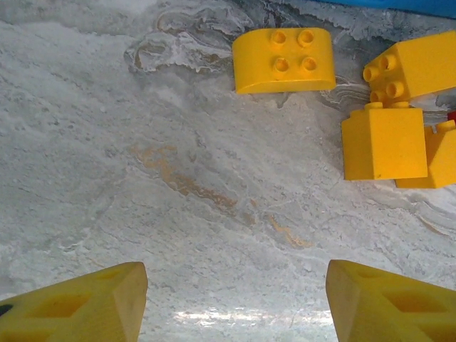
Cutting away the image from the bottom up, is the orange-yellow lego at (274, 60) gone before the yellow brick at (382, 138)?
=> no
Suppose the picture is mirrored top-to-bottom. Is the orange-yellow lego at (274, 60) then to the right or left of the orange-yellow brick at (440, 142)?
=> left
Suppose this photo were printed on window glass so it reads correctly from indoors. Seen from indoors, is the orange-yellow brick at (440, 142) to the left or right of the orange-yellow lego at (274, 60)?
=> right
